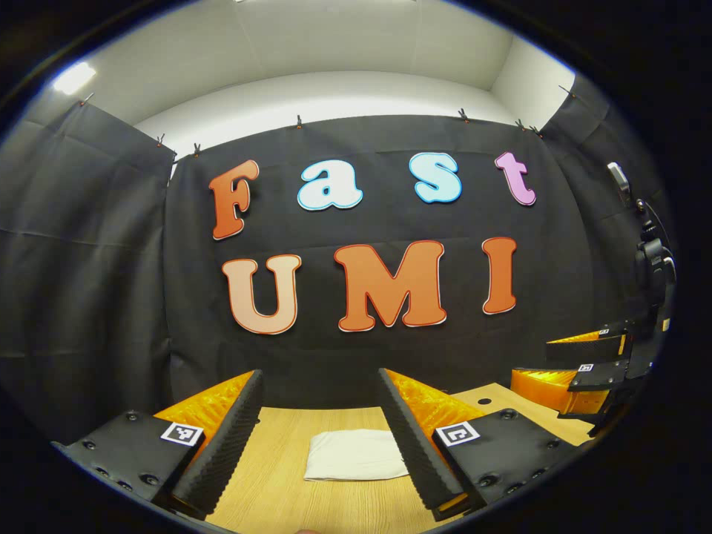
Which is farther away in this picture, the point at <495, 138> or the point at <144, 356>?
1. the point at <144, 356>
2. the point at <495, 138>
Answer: 2.
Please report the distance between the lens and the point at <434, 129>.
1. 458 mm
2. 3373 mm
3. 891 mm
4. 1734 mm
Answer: 3.
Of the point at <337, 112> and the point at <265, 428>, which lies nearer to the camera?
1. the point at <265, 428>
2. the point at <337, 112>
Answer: 1.
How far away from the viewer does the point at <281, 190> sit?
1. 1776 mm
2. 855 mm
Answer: 2.
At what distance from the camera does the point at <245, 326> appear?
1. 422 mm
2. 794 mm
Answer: 2.
